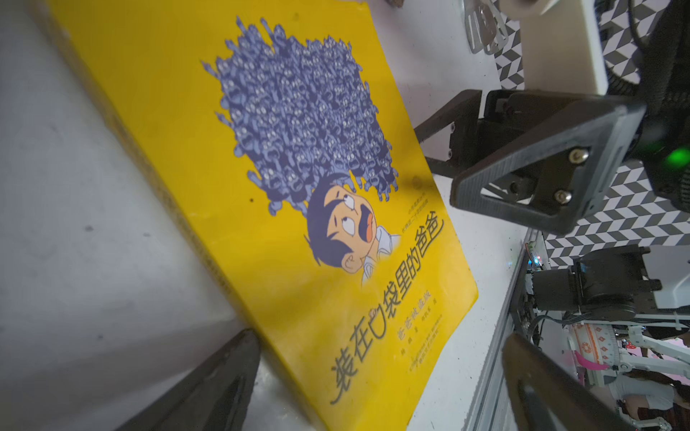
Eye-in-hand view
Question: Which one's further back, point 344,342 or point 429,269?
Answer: Point 429,269

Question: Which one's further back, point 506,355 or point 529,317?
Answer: Point 529,317

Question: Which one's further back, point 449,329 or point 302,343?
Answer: Point 449,329

